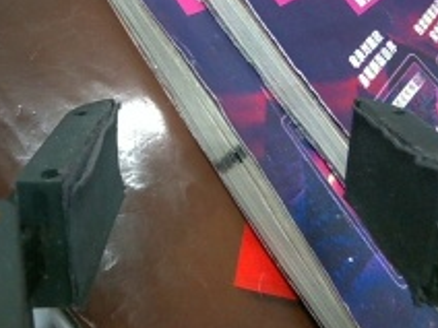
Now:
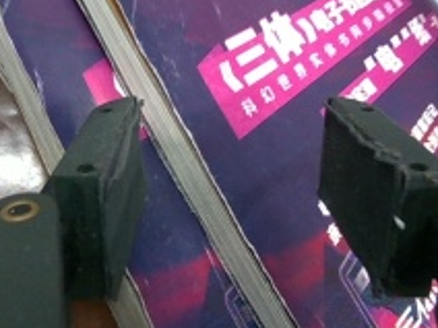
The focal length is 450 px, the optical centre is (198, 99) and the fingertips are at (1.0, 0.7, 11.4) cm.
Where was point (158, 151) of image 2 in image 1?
[215, 17]
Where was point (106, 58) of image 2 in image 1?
out of view
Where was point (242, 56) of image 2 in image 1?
out of view
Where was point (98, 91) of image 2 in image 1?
out of view
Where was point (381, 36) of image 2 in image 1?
out of view
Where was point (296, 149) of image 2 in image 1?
[327, 20]
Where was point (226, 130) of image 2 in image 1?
out of view
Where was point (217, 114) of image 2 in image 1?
out of view
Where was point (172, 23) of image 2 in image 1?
out of view
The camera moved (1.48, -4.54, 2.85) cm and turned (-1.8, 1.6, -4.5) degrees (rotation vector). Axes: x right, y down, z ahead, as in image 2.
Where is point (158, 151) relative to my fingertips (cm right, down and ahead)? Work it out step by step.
Same point in image 1: (215, 17)
Lens distortion: small
Without the rotation = (215, 17) rotated by (1.8, -1.6, 4.5) degrees = (209, 4)
Shift in y = 4 - 151 = -147 px
Pixels from centre = 4 - 99 = -95 px
Depth = (focal length * move down - pixels from centre * move ahead) / shift = (450 * (-4.54) - (-95) * 2.85) / (-147) = (-2043 - (-270.75)) / (-147) = -1772.25 / (-147) = 12.1 cm
Right of the camera = (x - centre x) * depth / focal length = (158 - 198) * 12.1 / 450 = -1.1 cm
Down from the camera = (y - centre y) * depth / focal length = (151 - 99) * 12.1 / 450 = 1.4 cm
Offset = (right, down, depth) - fingertips = (-1.1, 1.4, 12.1) - (1.0, 0.7, 11.4) = (-2.1, 0.7, 0.7) cm
Is that point where the fingertips would close? maybe
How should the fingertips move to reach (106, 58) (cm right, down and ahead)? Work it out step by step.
Same point in image 1: out of view, so can't triangulate
Estimated depth: about 12.6 cm
Right of the camera = (x - centre x) * depth / focal length = (106 - 198) * 12.6 / 450 = -2.6 cm
Down from the camera = (y - centre y) * depth / focal length = (58 - 99) * 12.6 / 450 = -1.1 cm
Offset = (right, down, depth) - fingertips = (-2.6, -1.1, 12.6) - (1.0, 0.7, 11.4) = (-3.6, -1.8, 1.2) cm
Is that point where the fingertips would close? no
